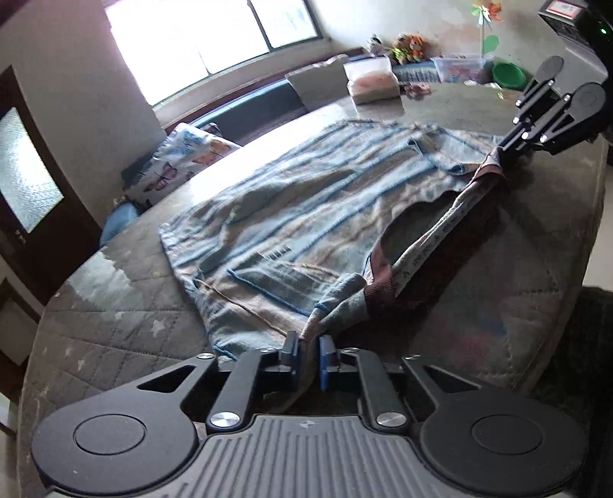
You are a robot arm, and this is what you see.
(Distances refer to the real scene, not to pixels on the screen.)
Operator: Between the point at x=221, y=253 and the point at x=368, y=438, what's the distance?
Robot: The estimated distance from the point at x=368, y=438 to the point at x=221, y=253 is 27.9 centimetres.
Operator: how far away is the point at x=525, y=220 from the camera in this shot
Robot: Along the camera's viewing axis, the point at x=525, y=220 is 19.1 centimetres out.
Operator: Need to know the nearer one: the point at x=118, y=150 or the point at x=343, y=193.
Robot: Of the point at x=118, y=150 and the point at x=343, y=193, the one in front from the camera's view is the point at x=343, y=193.
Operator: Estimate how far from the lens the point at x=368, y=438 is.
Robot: The depth of the point at x=368, y=438 is 5.3 centimetres.
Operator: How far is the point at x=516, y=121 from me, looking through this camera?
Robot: From where the picture was taken, the point at x=516, y=121 is about 20.1 centimetres away.
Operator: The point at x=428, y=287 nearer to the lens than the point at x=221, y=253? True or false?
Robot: true
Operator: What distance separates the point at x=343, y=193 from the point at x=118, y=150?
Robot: Measured point to point, the point at x=343, y=193 and the point at x=118, y=150 are 193.8 centimetres apart.
